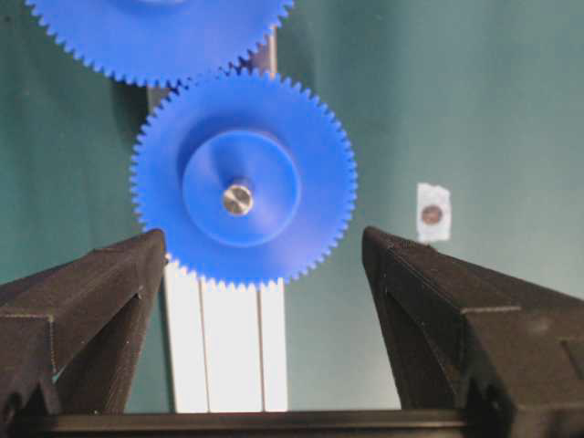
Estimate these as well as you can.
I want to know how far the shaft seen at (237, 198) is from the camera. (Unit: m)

0.234 meters

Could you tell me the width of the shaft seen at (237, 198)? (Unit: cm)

1.2 centimeters

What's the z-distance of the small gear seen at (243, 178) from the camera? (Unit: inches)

9.8 inches

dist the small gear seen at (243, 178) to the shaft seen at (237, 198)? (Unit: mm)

17 millimeters

